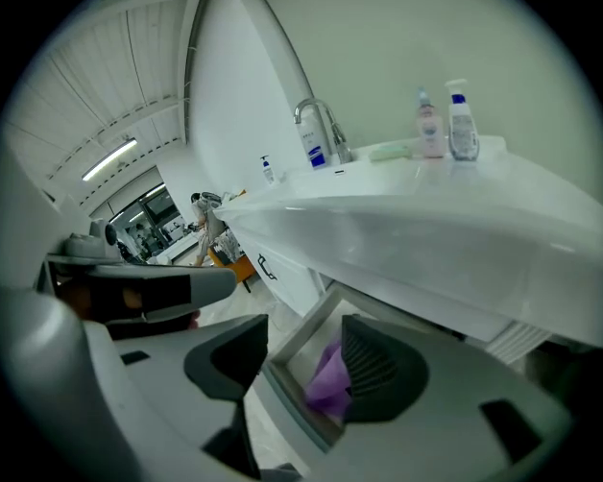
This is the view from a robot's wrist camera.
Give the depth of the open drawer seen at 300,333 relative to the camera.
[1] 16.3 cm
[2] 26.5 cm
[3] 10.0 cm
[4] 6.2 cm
2
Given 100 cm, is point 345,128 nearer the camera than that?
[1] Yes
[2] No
1
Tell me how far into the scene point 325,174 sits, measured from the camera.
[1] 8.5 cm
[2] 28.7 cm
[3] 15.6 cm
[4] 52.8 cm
4
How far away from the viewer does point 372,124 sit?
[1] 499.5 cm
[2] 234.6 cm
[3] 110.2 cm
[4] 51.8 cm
4
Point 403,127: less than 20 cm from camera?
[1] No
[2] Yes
1
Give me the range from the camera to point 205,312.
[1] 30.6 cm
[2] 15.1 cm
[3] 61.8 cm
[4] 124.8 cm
4
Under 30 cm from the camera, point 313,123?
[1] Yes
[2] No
2
